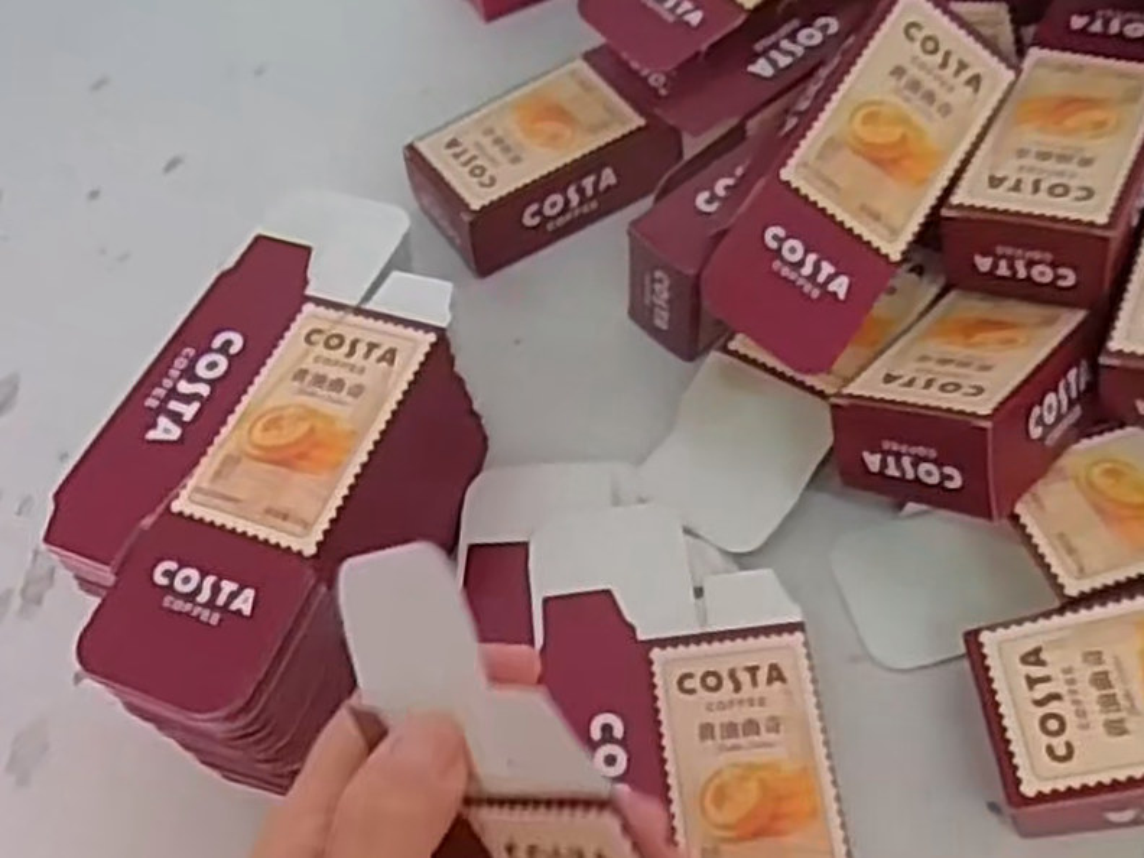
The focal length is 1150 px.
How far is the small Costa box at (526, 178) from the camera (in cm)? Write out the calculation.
Endpoints: (419, 208), (645, 90)
True span ≈ 10.9 cm
Span in pixels = √((645 - 419)² + (208 - 90)²) = 255 px
Distance from the camera = focal length · true span / span in pixels = 1150 · 10.9 / 255 = 49.2 cm
